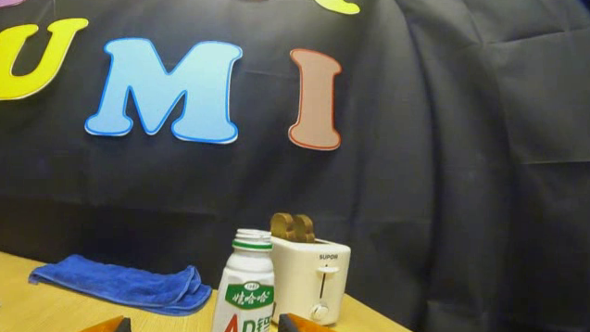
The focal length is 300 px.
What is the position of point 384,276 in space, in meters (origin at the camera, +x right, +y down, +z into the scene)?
(0.256, 0.314, 0.716)

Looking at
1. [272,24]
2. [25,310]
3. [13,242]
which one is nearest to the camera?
[25,310]

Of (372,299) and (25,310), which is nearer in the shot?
(25,310)

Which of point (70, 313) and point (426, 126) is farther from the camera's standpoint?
point (426, 126)

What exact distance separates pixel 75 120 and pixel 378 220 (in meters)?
0.81

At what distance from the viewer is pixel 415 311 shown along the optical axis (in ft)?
2.15

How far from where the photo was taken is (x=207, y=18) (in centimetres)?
71.5

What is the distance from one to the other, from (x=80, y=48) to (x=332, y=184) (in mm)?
784

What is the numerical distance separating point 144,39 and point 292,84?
0.41m

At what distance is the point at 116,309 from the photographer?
1.215ft

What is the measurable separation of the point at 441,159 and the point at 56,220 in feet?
3.26

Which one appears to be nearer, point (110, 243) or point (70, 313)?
point (70, 313)

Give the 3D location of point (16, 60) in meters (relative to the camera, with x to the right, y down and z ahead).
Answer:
(-0.744, -0.387, 0.514)

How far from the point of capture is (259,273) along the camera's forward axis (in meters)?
0.25

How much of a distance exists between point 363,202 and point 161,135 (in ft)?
1.75

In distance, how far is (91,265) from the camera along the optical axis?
0.50 m

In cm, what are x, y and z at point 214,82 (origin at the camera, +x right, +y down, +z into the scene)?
(-18.4, -23.5, 67.9)

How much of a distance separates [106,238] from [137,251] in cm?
8.4

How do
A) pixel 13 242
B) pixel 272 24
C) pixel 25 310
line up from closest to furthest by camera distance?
pixel 25 310, pixel 13 242, pixel 272 24

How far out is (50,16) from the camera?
0.57 metres

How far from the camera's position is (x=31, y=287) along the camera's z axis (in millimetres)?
330

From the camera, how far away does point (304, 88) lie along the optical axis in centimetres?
75.9

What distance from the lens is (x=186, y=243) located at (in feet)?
2.00
